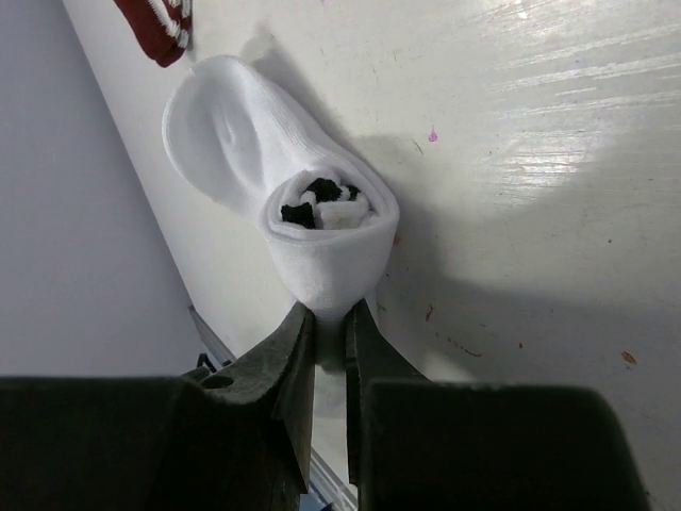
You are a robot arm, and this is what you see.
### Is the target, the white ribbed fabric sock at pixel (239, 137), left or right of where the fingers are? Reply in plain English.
I'm going with left.

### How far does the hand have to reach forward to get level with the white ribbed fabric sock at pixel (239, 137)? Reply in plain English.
Still 6.4cm.

